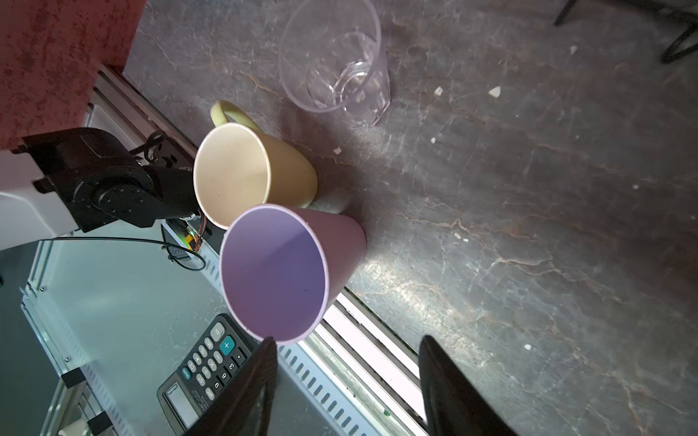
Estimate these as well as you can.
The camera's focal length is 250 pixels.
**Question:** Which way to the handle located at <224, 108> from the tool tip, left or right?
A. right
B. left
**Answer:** B. left

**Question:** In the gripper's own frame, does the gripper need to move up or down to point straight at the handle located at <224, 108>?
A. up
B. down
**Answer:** A. up

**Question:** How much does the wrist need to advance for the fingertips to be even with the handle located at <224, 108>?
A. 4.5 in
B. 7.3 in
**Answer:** B. 7.3 in

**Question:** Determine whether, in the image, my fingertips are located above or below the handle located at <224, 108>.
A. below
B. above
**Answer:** A. below

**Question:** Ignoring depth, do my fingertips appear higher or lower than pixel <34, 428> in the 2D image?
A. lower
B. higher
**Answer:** B. higher

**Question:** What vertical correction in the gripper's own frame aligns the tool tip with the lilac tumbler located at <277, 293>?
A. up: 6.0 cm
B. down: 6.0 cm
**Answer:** B. down: 6.0 cm

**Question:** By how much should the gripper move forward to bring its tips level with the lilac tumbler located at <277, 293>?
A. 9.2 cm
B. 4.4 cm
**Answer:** A. 9.2 cm

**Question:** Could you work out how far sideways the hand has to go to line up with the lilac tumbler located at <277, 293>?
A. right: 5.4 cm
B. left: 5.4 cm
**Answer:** B. left: 5.4 cm

